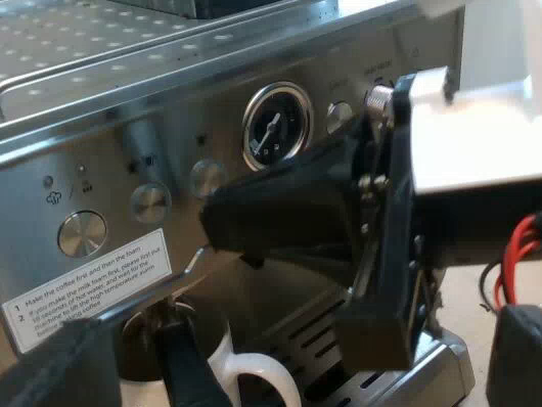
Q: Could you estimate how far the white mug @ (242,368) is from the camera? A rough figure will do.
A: 0.36 metres
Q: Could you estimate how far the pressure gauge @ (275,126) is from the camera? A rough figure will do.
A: 0.30 metres
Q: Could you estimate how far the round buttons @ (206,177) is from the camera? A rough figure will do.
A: 0.28 metres
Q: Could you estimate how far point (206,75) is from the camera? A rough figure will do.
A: 0.26 metres
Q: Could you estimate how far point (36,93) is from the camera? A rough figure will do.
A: 0.23 metres
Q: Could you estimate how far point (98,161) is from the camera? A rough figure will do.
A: 0.24 metres
